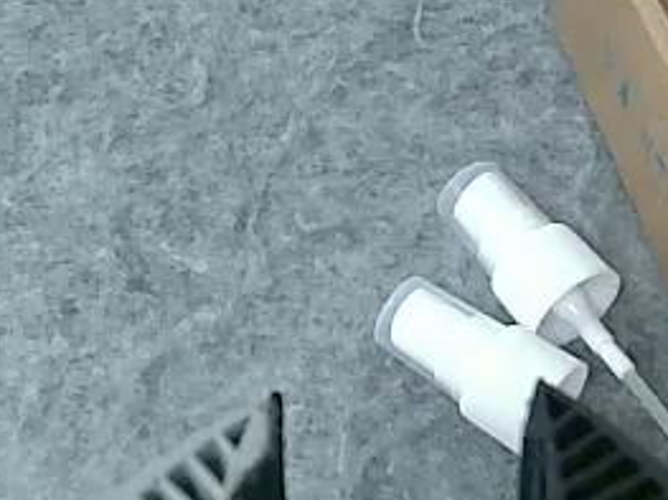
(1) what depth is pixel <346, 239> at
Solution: 269 mm.
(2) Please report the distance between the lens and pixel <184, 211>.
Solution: 279 mm.
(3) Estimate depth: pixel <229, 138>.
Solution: 293 mm.
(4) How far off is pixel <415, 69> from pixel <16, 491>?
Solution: 142 mm.
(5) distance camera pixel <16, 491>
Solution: 247 mm.
